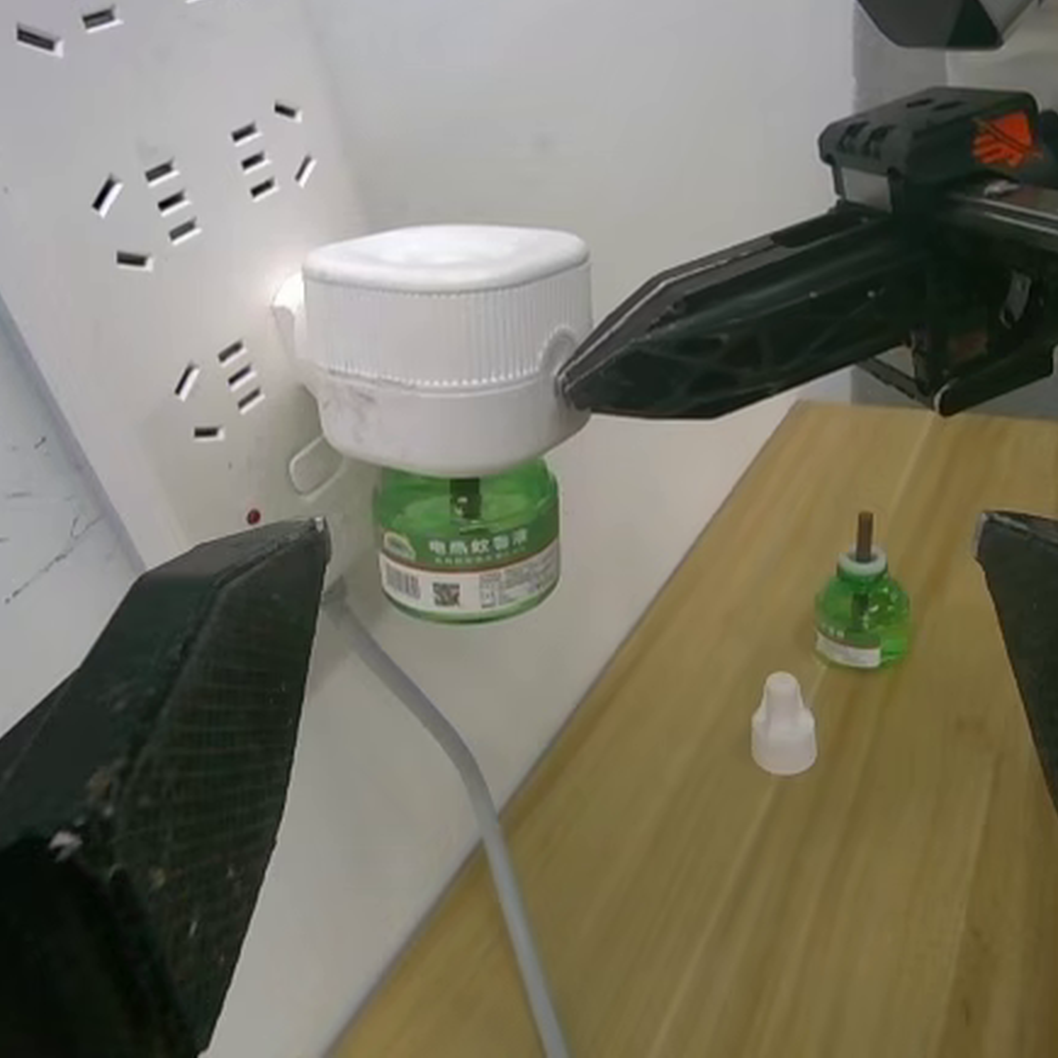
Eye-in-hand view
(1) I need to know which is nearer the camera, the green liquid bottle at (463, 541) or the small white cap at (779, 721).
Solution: The green liquid bottle
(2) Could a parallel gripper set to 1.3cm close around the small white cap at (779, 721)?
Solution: No
